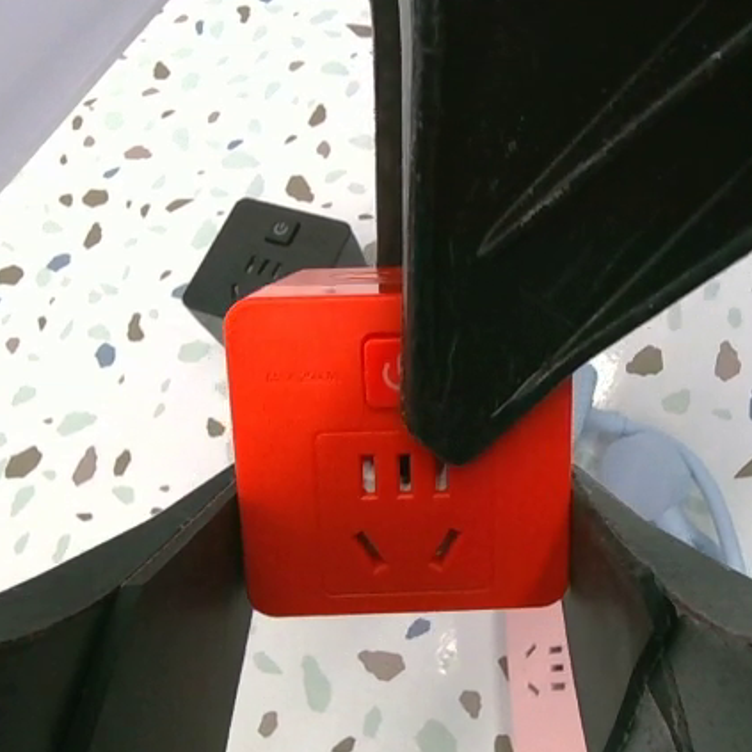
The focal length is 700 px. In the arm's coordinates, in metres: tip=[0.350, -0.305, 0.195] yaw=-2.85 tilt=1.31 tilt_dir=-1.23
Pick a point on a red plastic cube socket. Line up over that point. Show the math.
Red plastic cube socket: pixel (358, 525)
Spot straight below the gripper: (408, 477)
Error right in the picture: about -0.004 m
Error up in the picture: about -0.016 m
Picture right, in the arm's axes = (cos(yaw), sin(yaw)) = (cos(-2.85), sin(-2.85)) = (-0.958, -0.287)
Picture up, in the arm's axes = (-sin(yaw), cos(yaw)) = (0.287, -0.958)
Move = error right * picture right + error up * picture up = -0.004 * (-0.958, -0.287) + (-0.016) * (0.287, -0.958) = (-0.001, 0.016) m
New position = tip + move = (0.350, -0.305) + (-0.001, 0.016) = (0.349, -0.289) m
Length of the move = sqrt((-0.001)^2 + 0.016^2) = 0.016 m
Already lined up (within 0.02 m)? 0.016 < 0.02, so yes
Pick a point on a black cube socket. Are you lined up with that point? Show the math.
Black cube socket: pixel (264, 242)
Spot straight below the gripper: (408, 477)
Error right in the picture: about -0.087 m
Error up in the picture: about 0.138 m
Picture right, in the arm's axes = (cos(yaw), sin(yaw)) = (cos(-2.85), sin(-2.85)) = (-0.958, -0.287)
Picture up, in the arm's axes = (-sin(yaw), cos(yaw)) = (0.287, -0.958)
Move = error right * picture right + error up * picture up = -0.087 * (-0.958, -0.287) + 0.138 * (0.287, -0.958) = (0.123, -0.107) m
New position = tip + move = (0.350, -0.305) + (0.123, -0.107) = (0.473, -0.412) m
Length of the move = sqrt(0.123^2 + (-0.107)^2) = 0.163 m
Lined up (within 0.02 m)? 0.163 >= 0.02, so no
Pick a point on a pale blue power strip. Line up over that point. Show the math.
Pale blue power strip: pixel (646, 468)
Spot straight below the gripper: (408, 477)
Error right in the picture: about 0.069 m
Error up in the picture: about 0.048 m
Picture right, in the arm's axes = (cos(yaw), sin(yaw)) = (cos(-2.85), sin(-2.85)) = (-0.958, -0.287)
Picture up, in the arm's axes = (-sin(yaw), cos(yaw)) = (0.287, -0.958)
Move = error right * picture right + error up * picture up = 0.069 * (-0.958, -0.287) + 0.048 * (0.287, -0.958) = (-0.052, -0.066) m
New position = tip + move = (0.350, -0.305) + (-0.052, -0.066) = (0.298, -0.371) m
Length of the move = sqrt((-0.052)^2 + (-0.066)^2) = 0.084 m
Already lined up (within 0.02 m)? 0.084 >= 0.02, so no
